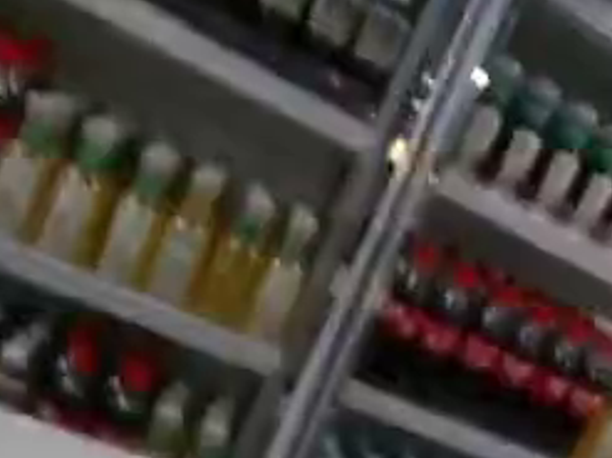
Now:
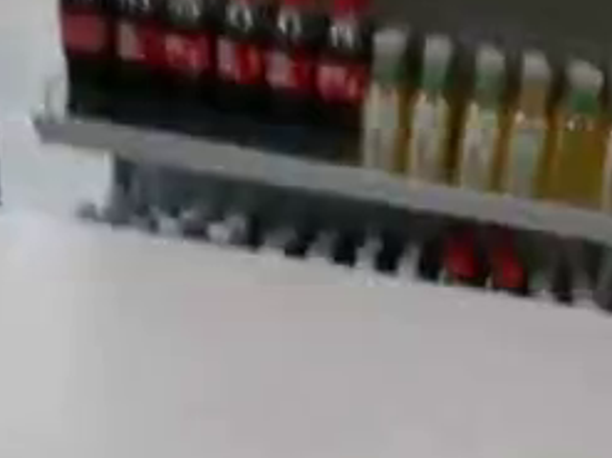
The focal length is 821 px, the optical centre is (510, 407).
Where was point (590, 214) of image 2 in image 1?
[236, 335]
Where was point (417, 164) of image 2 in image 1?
[51, 238]
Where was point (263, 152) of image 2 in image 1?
out of view
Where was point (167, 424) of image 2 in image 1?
out of view
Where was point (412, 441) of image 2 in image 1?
out of view
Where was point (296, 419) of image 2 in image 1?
out of view
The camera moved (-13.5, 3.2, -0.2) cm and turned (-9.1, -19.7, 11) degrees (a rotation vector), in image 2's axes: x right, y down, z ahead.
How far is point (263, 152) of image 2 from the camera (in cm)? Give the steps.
In image 1: out of view, so can't triangulate
Estimated depth ≈ 117.9 cm
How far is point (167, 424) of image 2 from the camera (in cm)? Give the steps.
In image 1: out of view, so can't triangulate
Estimated depth ≈ 34.3 cm
